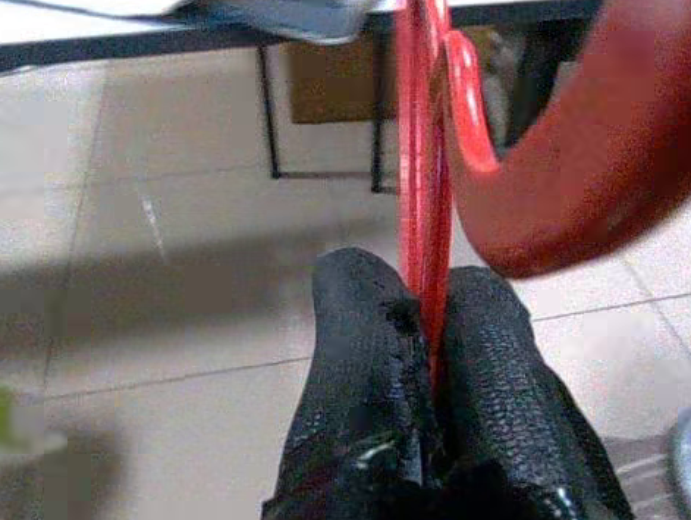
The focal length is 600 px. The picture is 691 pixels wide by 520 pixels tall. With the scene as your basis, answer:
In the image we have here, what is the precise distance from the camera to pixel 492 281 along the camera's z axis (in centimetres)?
8.2

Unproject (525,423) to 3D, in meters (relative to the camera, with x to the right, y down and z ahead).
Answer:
(0.018, 0.017, 0.060)

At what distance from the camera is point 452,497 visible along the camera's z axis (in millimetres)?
61

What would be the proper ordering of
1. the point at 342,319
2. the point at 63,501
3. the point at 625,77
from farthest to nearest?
the point at 63,501
the point at 342,319
the point at 625,77

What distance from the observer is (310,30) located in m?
0.355

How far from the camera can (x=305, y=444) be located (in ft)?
0.202

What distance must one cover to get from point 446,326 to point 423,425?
0.019m

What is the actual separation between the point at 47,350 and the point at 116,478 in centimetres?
28.0

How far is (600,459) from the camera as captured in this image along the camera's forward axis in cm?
6.1

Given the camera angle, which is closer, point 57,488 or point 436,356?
point 436,356

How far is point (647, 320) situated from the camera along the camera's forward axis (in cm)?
109.2

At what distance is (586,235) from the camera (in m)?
0.053

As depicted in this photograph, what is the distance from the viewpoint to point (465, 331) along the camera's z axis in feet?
0.240

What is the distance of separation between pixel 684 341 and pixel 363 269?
117.1 centimetres

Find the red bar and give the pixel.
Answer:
[412,66]

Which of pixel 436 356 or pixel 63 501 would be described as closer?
pixel 436 356

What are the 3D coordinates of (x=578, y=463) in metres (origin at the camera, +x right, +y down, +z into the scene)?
(0.023, 0.020, 0.058)
